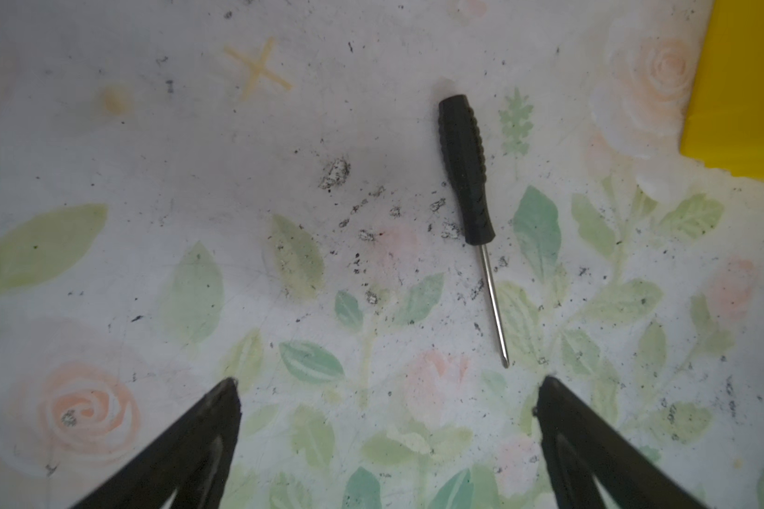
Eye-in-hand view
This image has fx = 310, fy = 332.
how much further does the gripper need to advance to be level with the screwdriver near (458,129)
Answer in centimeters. About 9.9 centimeters.
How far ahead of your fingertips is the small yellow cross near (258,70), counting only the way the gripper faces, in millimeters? About 106 millimeters.
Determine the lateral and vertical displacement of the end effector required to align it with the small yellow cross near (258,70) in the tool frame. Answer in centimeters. Left: 6.3 centimeters; up: 8.1 centimeters.
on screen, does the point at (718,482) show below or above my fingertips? Below.
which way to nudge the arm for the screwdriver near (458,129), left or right Right.
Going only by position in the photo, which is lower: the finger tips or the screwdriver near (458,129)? The finger tips.
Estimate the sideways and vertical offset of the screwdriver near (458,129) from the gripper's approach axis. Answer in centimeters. Right: 3.6 centimeters; up: 5.6 centimeters.
